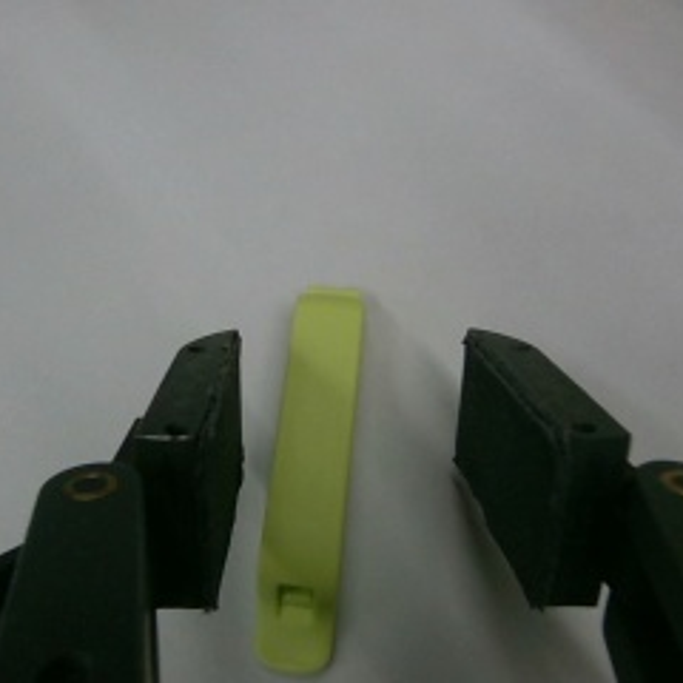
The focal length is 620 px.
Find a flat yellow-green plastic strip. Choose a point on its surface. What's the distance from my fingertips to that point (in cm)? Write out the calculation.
Where the fingertips would meet: pixel (349, 377), depth ≈ 11.2 cm
Flat yellow-green plastic strip: pixel (311, 470), depth ≈ 10.3 cm
Ahead = object depth − fingertip depth = 10.3 − 11.2 = -0.9 cm
Right of the fingertips ≈ -0.7 cm
Down from the fingertips ≈ 1.5 cm
Total distance = √(ahead² + right² + down²) = √((-0.9)² + (-0.7)² + 1.5²) = 1.9 cm
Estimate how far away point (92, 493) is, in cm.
6.4
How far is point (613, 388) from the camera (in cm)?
11.3
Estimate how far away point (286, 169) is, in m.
0.14
